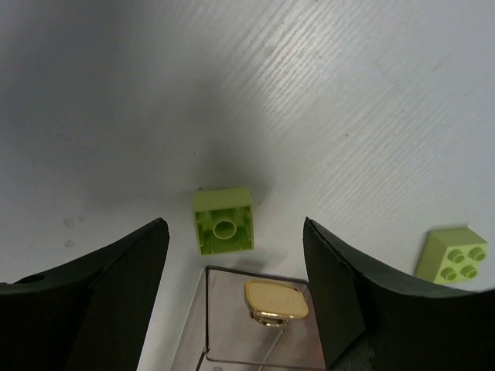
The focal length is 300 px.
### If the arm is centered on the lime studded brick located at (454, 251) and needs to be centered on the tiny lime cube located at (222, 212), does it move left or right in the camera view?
left

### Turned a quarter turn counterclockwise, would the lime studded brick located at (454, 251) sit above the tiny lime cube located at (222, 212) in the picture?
yes

